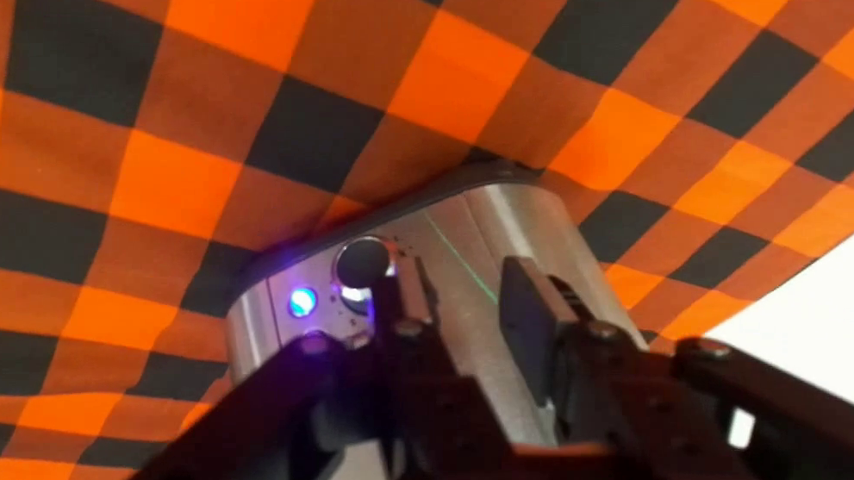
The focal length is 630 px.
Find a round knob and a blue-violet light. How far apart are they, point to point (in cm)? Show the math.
Round knob: at (363, 262), depth ≈ 21.5 cm
Blue-violet light: at (302, 302), depth ≈ 23.2 cm
Offset across the image ≈ 2.7 cm
Depth offset = 23.2 − 21.5 = 1.7 cm
Total distance = √(offset across the image² + depth offset²) = √(2.7² + 1.7²) = 3.2 cm
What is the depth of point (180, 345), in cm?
30.0
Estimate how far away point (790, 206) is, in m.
0.31
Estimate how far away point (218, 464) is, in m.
0.09
